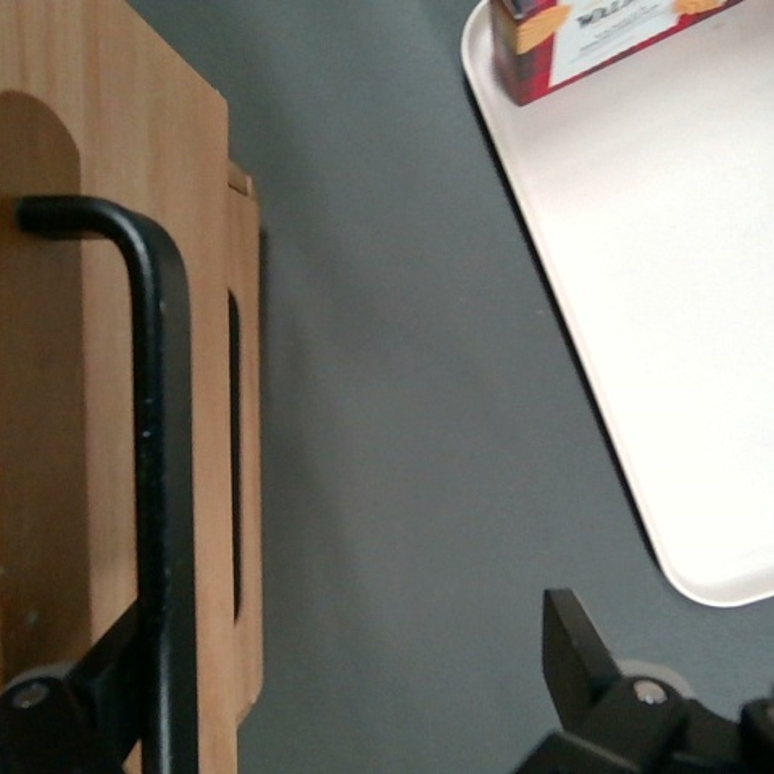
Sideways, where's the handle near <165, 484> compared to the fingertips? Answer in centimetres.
3.6 centimetres left
